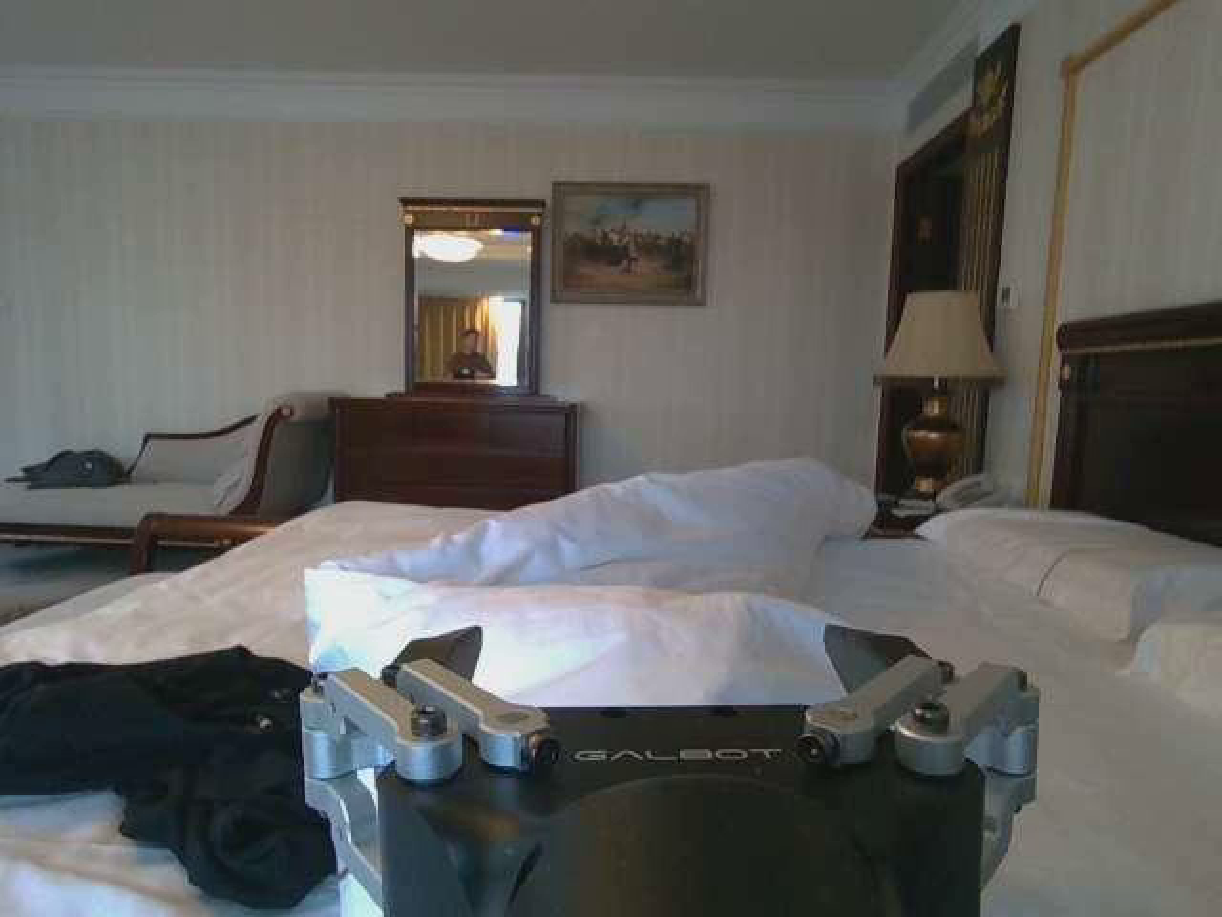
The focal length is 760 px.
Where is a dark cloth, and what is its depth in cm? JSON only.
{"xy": [193, 736], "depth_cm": 64.4}
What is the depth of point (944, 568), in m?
1.663
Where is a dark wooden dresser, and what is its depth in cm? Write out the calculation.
Pixel: (430, 449)
Edges: (337, 448), (578, 454)
Size in pixels = √((578 - 337)² + (454 - 448)²) = 241 px
Actual size ≈ 107.8 cm
Distance from the camera = focal length × actual size / size in pixels = 760 × 107.8 / 241 = 340.0 cm
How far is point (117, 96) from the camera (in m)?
3.621
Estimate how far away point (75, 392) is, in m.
3.777
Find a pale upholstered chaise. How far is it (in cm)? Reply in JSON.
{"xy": [260, 467], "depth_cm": 313.5}
